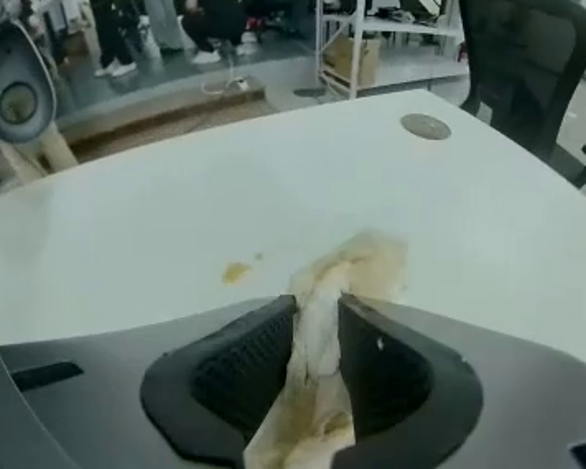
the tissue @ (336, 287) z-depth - 11.6 cm.
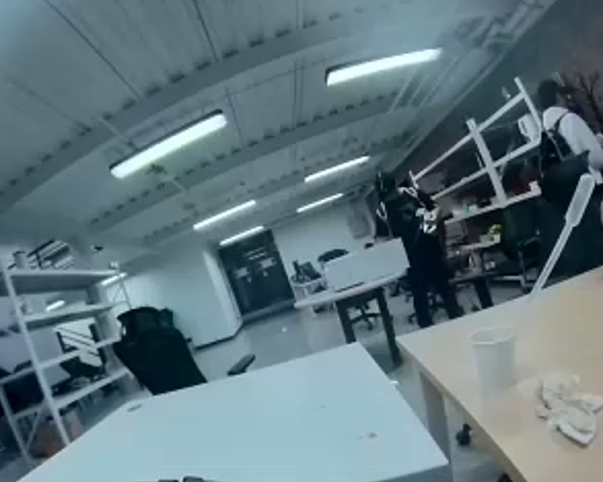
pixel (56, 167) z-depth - 242.0 cm.
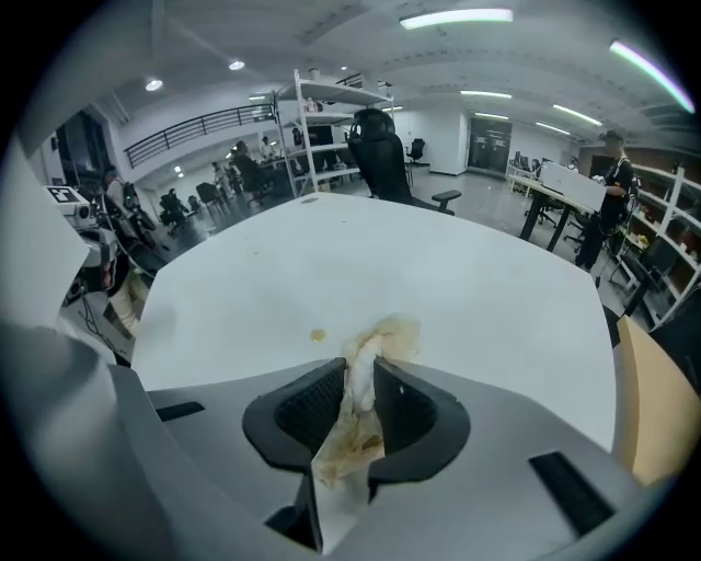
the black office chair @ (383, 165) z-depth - 76.7 cm.
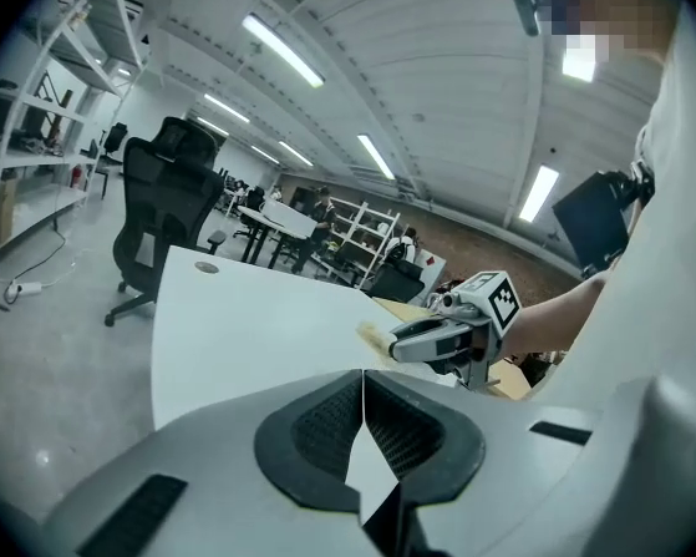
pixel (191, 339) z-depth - 20.2 cm.
